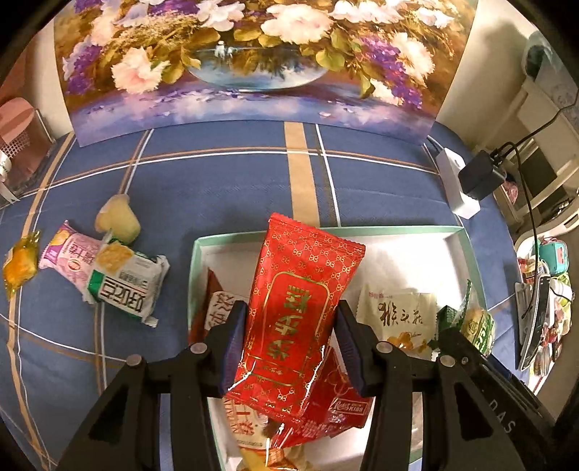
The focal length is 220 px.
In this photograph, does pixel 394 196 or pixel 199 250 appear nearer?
pixel 199 250

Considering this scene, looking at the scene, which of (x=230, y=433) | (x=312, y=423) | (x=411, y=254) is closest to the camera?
(x=312, y=423)

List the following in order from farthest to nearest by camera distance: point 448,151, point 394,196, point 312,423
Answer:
point 448,151 → point 394,196 → point 312,423

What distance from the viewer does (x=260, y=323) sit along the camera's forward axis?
0.364ft

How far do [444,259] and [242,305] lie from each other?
0.24 m

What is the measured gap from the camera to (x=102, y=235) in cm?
17.9

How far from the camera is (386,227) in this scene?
0.620 ft

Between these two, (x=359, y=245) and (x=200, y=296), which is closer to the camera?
(x=359, y=245)

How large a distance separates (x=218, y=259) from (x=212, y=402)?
0.12 m

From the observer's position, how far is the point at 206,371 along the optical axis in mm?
67

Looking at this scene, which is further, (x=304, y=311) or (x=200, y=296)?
(x=200, y=296)

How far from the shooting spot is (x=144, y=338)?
15.2cm

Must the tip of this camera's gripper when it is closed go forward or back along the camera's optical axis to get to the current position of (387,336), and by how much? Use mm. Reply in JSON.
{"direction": "forward", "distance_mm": 26}

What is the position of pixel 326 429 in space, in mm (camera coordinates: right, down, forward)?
(23, 109, 100)

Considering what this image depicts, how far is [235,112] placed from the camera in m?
0.25

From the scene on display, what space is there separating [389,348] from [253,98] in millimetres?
295

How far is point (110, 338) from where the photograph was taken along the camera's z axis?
14.5 centimetres

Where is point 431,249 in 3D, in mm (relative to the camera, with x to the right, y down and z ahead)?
(168, 1, 221)

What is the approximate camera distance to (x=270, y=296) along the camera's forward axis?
0.12 metres

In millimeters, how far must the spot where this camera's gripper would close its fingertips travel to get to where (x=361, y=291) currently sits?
78

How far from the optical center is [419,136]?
28.9 cm

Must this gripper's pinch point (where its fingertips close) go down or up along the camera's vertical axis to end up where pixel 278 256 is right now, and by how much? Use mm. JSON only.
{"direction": "up", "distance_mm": 30}

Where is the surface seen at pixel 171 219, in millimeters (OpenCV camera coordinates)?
(-116, -29, 197)

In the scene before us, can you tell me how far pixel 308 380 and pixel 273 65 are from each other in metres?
0.31

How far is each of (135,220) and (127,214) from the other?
0.01m

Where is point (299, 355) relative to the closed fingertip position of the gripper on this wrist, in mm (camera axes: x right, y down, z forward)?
(6, 20, -25)

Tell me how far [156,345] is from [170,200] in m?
0.14
